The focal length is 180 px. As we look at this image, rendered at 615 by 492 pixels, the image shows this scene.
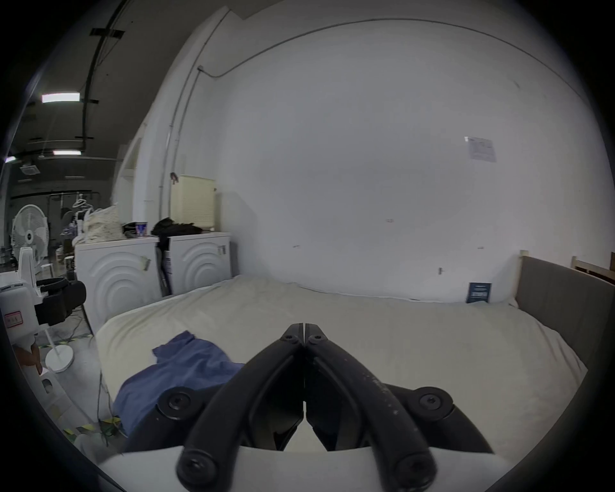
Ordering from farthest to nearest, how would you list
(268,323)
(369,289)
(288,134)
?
(288,134) → (369,289) → (268,323)

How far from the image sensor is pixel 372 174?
1.04m

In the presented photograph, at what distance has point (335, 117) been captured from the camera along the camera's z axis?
1.09 meters

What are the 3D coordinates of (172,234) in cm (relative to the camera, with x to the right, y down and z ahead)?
(-92.1, -7.9, 102.1)

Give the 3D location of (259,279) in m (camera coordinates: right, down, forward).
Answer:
(-0.345, 0.239, 1.267)

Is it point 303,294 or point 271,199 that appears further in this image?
point 271,199

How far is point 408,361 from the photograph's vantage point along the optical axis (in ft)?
1.41

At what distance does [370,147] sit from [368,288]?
913 millimetres

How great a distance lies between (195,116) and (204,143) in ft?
1.44

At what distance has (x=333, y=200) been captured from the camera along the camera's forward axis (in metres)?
1.17

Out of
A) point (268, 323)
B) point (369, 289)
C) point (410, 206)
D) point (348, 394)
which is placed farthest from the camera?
point (369, 289)

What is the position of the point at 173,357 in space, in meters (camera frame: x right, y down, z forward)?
(-0.414, 0.343, 0.389)

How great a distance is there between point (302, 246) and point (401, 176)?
82.0 cm

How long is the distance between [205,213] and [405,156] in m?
1.64

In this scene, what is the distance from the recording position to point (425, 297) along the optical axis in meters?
0.95

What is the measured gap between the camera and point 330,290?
4.018 feet

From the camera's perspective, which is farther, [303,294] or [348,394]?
[303,294]

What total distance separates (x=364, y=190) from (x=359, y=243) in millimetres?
342

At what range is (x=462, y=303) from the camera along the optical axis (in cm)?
78.8

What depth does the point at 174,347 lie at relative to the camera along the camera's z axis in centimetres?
43.0

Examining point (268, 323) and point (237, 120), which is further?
point (237, 120)

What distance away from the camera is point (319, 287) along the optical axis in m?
1.26

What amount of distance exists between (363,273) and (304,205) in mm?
615
